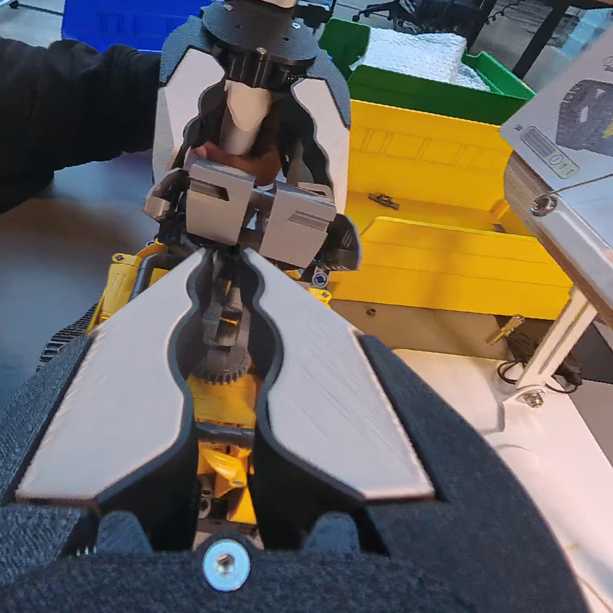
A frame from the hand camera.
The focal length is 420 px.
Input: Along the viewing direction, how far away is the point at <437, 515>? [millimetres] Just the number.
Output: 67
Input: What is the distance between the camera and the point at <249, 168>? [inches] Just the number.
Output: 11.1
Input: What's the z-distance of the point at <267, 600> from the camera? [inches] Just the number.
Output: 2.0
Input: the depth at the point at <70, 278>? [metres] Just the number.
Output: 0.309
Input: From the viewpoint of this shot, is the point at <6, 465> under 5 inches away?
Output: Yes.
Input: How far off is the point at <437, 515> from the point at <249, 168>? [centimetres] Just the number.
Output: 25.6
